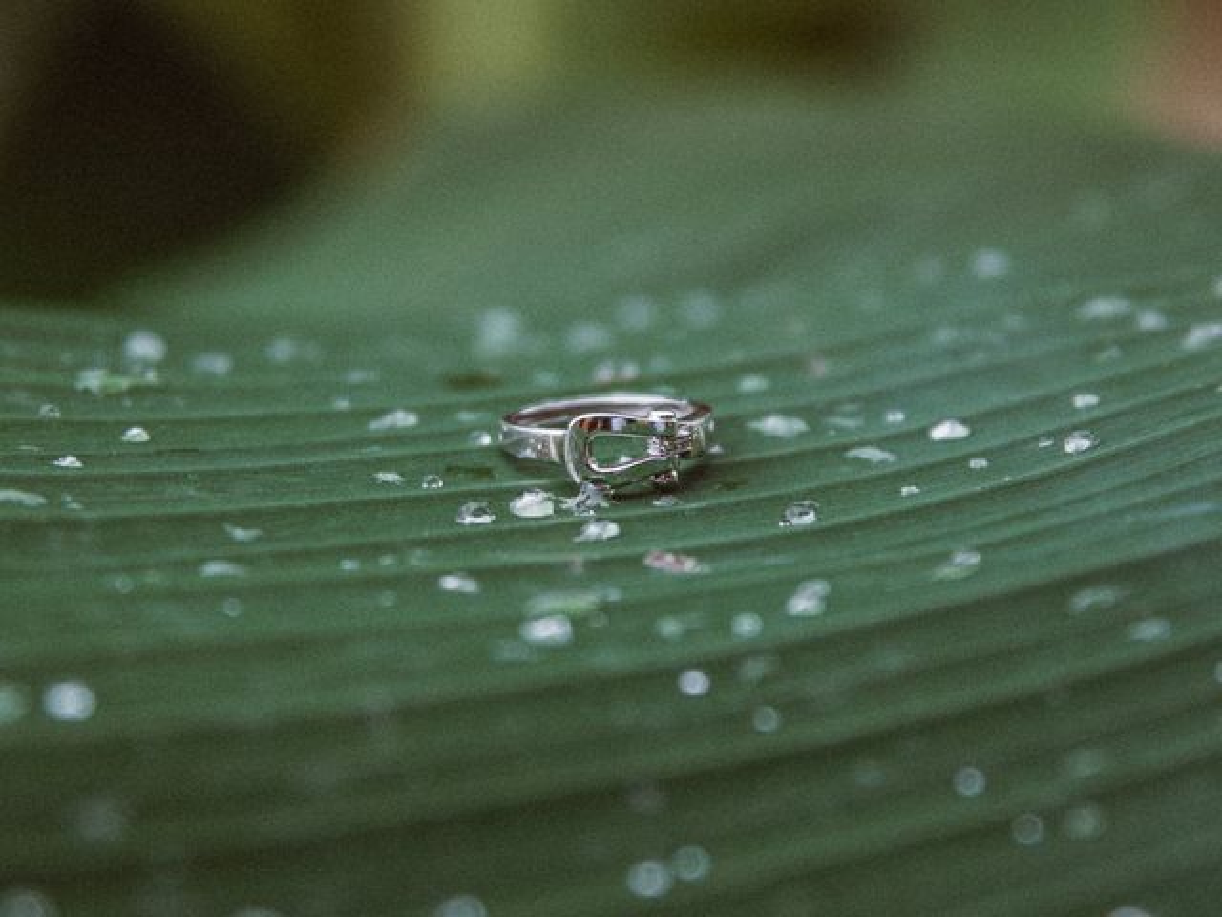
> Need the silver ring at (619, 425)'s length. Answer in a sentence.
It comes to about 2.0 centimetres.
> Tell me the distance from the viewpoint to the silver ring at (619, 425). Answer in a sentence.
The camera is 19.6 centimetres from the silver ring at (619, 425).
